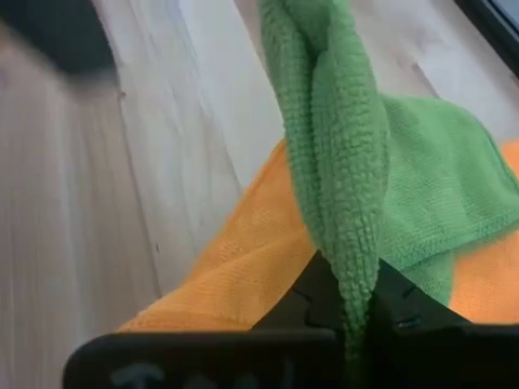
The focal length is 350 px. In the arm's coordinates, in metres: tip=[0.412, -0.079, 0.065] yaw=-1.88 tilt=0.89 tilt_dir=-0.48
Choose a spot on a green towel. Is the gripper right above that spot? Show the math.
Green towel: pixel (336, 151)
Spot straight below the gripper: (339, 256)
Gap right in the picture ≈ -0.011 m
Gap up in the picture ≈ 0.011 m
Picture right, in the arm's axes = (cos(yaw), sin(yaw)) = (cos(-1.88), sin(-1.88)) = (-0.304, -0.953)
Picture up, in the arm's axes = (-sin(yaw), cos(yaw)) = (0.953, -0.304)
Move = gap right · picture right + gap up · picture up = -0.011 · (-0.304, -0.953) + 0.011 · (0.953, -0.304) = (0.014, 0.007) m
Target = tip + move = (0.412, -0.079) + (0.014, 0.007) = (0.426, -0.072) m
Distance to move = √(0.014² + 0.007²) = 0.016 m
Lined up (within 0.02 m)? 0.016 < 0.02, so yes
